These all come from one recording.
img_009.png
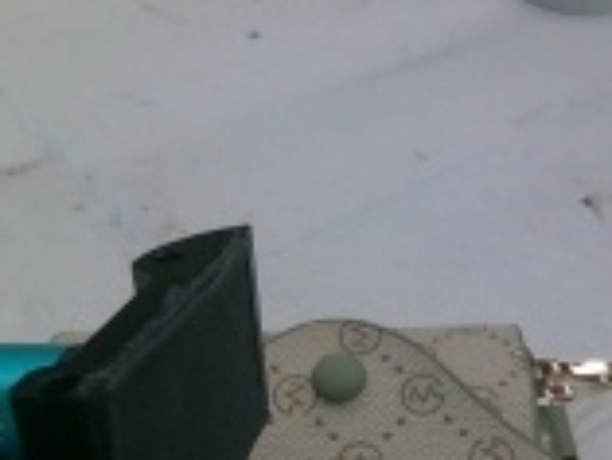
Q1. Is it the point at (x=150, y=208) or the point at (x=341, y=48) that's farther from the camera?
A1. the point at (x=341, y=48)

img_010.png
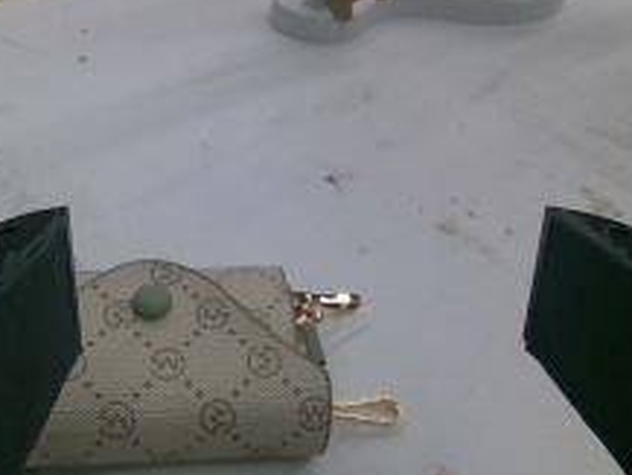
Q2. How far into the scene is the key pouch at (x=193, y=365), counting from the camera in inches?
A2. 6 inches

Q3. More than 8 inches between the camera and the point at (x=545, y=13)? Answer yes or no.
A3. yes

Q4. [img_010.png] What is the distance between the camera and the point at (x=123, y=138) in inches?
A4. 11 inches

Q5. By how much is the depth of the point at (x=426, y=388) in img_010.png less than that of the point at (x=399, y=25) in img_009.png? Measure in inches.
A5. 6 inches

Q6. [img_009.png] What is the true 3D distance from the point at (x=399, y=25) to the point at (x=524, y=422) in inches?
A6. 9 inches

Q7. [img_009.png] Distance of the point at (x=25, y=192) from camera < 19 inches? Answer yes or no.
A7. yes

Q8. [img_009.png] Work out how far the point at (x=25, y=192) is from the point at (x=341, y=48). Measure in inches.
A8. 5 inches

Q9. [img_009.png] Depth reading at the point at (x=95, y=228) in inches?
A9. 10 inches

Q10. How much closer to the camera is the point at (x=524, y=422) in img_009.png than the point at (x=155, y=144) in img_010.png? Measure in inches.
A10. 5 inches

